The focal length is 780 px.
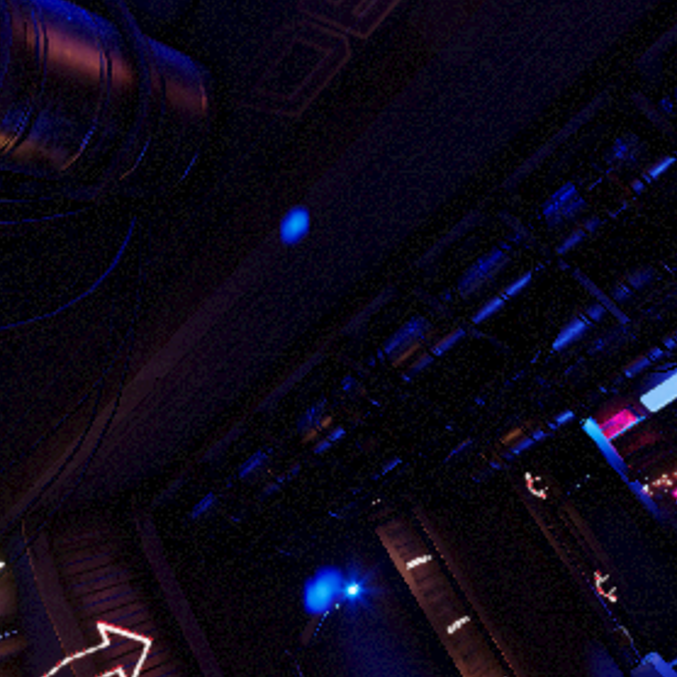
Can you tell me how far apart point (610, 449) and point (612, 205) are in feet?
99.0

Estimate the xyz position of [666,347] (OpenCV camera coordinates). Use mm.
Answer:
(7742, 274, 18896)

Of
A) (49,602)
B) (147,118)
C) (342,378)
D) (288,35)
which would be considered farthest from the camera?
(342,378)

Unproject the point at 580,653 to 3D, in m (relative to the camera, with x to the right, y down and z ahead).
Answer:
(6.87, 9.06, 22.05)

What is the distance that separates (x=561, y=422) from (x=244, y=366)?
12.1 meters

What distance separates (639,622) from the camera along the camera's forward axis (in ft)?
83.2

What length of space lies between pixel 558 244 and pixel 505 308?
1194mm

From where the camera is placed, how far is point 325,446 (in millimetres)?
12837

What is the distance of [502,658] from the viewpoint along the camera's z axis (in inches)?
725

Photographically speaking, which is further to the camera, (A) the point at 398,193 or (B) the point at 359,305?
(B) the point at 359,305

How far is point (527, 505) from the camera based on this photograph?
25.0 meters

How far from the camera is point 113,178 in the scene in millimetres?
7963

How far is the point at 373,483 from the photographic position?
1308 cm

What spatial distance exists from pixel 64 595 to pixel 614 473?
2917cm

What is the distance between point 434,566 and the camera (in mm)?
19218

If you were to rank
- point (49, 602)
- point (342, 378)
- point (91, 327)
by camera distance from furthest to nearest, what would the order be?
1. point (342, 378)
2. point (49, 602)
3. point (91, 327)

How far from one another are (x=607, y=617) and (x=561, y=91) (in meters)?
20.0

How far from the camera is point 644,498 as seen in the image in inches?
1457

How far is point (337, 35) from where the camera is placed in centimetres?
798

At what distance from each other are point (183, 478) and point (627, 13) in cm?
914

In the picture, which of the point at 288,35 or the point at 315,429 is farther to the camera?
the point at 315,429

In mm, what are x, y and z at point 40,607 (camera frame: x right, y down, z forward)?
(-4316, 3904, 10847)

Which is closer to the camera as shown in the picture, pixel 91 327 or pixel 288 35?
pixel 288 35
